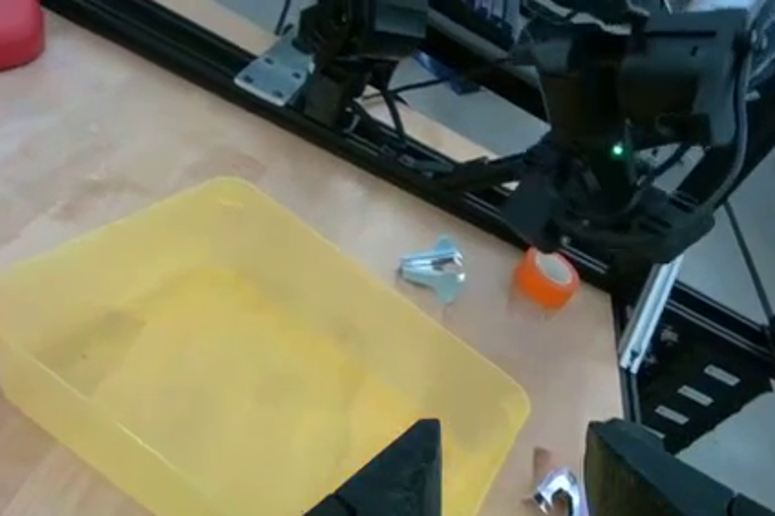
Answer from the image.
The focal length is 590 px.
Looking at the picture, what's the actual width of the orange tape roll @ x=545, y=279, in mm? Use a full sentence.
The orange tape roll @ x=545, y=279 measures 62mm across.

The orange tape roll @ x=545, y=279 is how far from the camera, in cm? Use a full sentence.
Measured from the camera, the orange tape roll @ x=545, y=279 is 58.1cm away.

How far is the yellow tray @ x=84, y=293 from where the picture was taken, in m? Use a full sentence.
From the viewpoint of this photo, the yellow tray @ x=84, y=293 is 0.334m away.

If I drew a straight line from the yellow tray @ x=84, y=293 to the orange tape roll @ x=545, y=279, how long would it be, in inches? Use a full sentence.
A string stretched from the yellow tray @ x=84, y=293 to the orange tape roll @ x=545, y=279 would measure 15.3in.

